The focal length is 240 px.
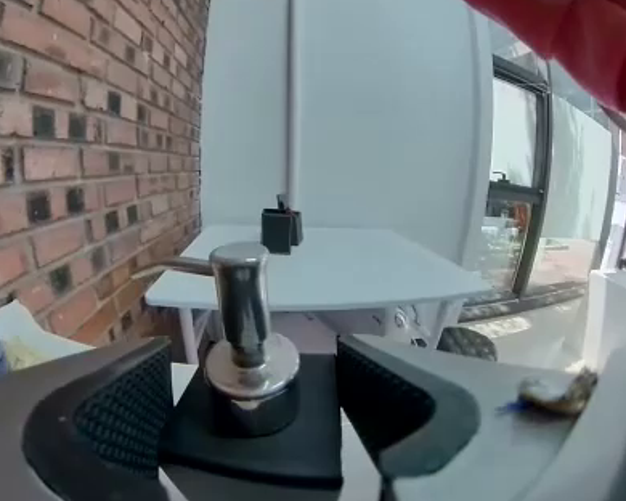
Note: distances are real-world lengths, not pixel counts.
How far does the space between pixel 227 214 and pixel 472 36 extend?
1565 millimetres

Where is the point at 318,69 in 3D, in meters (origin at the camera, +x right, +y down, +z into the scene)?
(0.043, -0.759, 0.863)

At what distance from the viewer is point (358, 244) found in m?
0.86

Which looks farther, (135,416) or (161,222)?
(161,222)

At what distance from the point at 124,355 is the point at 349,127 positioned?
3.540ft

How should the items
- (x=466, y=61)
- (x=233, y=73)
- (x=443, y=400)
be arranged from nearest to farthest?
(x=443, y=400) → (x=233, y=73) → (x=466, y=61)

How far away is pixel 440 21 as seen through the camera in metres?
0.84

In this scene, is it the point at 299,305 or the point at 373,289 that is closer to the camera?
the point at 299,305

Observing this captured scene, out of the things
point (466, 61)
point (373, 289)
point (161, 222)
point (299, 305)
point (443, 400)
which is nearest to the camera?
point (443, 400)

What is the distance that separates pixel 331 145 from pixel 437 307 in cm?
75.4

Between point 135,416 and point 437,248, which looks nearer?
point 135,416

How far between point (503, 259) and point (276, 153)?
2416 mm

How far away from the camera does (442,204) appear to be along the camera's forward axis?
44.82 inches

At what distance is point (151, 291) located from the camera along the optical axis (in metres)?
0.42

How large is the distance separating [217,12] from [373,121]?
34.05 inches

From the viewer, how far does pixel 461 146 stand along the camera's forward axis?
3.477 ft

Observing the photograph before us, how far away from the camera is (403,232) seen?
1.15 metres

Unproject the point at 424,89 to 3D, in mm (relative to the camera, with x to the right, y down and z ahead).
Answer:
(542, -730, 947)

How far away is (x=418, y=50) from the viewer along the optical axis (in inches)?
34.72

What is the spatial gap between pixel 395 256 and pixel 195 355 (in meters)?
0.67

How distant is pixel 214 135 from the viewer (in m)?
0.90

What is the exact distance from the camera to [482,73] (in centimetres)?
92.8

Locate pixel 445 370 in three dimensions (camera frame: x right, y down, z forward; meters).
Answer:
(0.045, 0.041, 0.075)
